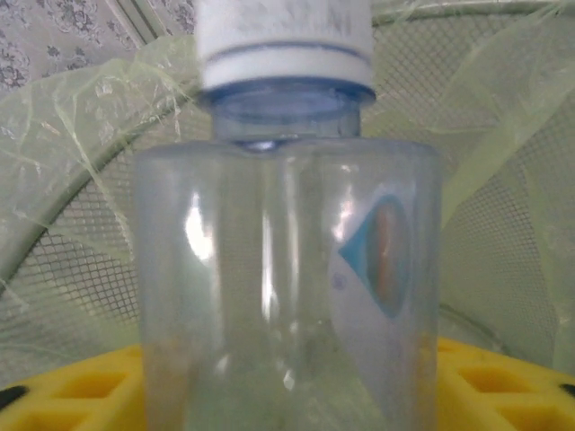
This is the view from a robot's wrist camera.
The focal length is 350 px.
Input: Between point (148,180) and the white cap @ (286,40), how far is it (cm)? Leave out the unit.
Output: 3.3
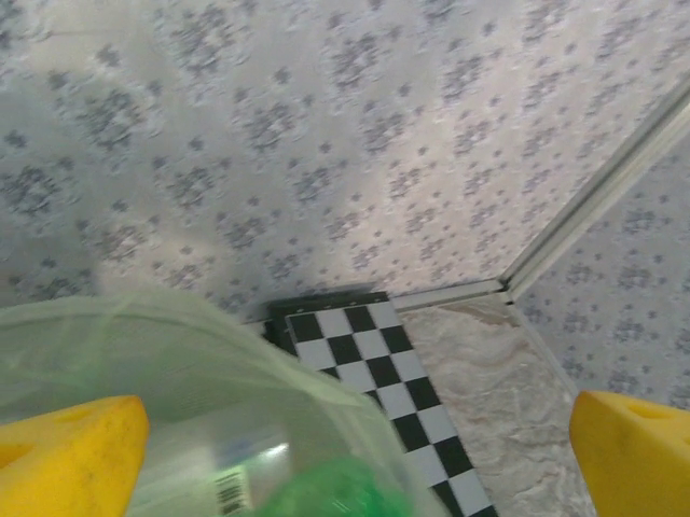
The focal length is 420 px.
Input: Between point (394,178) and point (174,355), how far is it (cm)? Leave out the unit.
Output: 30.6
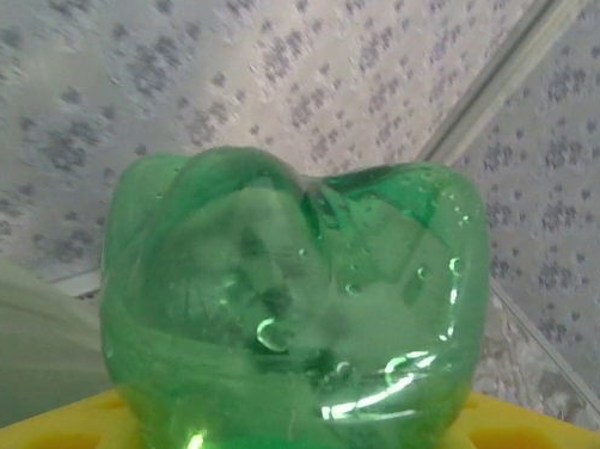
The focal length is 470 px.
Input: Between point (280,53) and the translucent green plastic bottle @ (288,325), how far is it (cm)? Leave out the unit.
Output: 36.4
